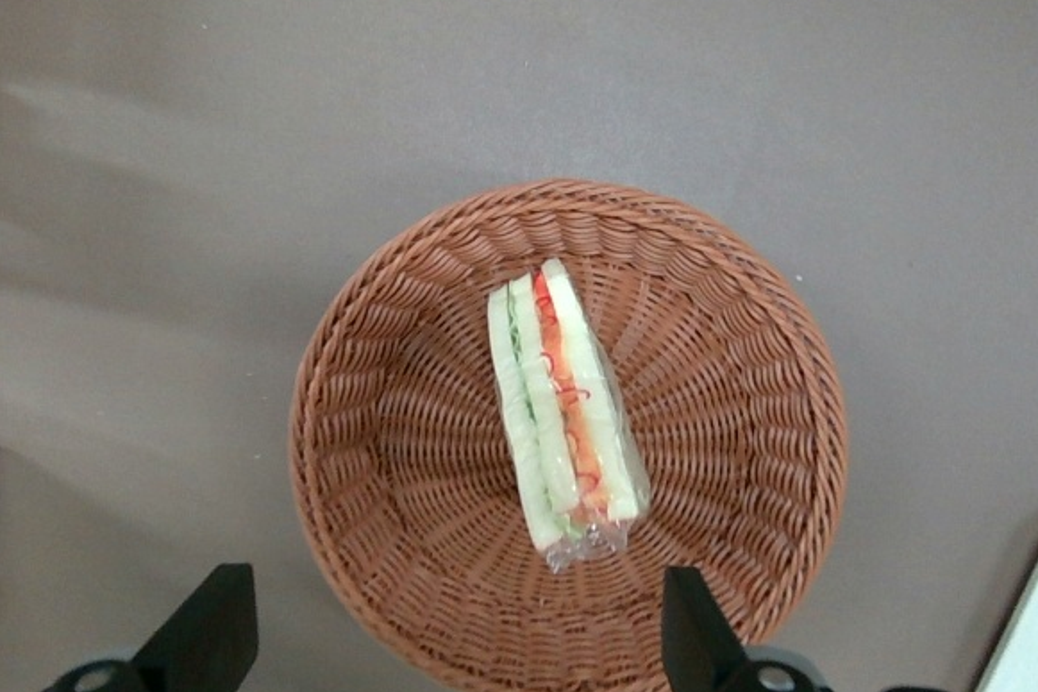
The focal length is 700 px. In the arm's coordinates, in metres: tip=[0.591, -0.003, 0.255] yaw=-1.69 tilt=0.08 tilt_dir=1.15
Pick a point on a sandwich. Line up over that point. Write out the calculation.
Sandwich: at (560, 412)
Going straight down, the gripper lands at: (513, 419)
Offset right in the image ≈ 0.022 m
Offset up in the image ≈ 0.005 m
Image right, in the arm's axes = (cos(yaw), sin(yaw)) = (cos(-1.69), sin(-1.69)) = (-0.119, -0.993)
Image up, in the arm's axes = (-sin(yaw), cos(yaw)) = (0.993, -0.119)
Move = offset right · image right + offset up · image up = 0.022 · (-0.119, -0.993) + 0.005 · (0.993, -0.119) = (0.002, -0.022) m
New position = tip + move = (0.591, -0.003) + (0.002, -0.022) = (0.593, -0.025) m
Distance to move = √(0.002² + (-0.022)²) = 0.022 m
Lined up already (within 0.02 m)? 0.022 ≥ 0.02, so no
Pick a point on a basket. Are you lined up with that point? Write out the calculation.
Basket: at (385, 453)
Going straight down, the gripper lands at: (513, 419)
Offset right in the image ≈ -0.083 m
Offset up in the image ≈ -0.043 m
Image right, in the arm's axes = (cos(yaw), sin(yaw)) = (cos(-1.69), sin(-1.69)) = (-0.119, -0.993)
Image up, in the arm's axes = (-sin(yaw), cos(yaw)) = (0.993, -0.119)
Move = offset right · image right + offset up · image up = -0.083 · (-0.119, -0.993) + (-0.043) · (0.993, -0.119) = (-0.033, 0.088) m
New position = tip + move = (0.591, -0.003) + (-0.033, 0.088) = (0.558, 0.085) m
Distance to move = √((-0.033)² + 0.088²) = 0.094 m
Lined up (within 0.02 m)? 0.094 ≥ 0.02, so no
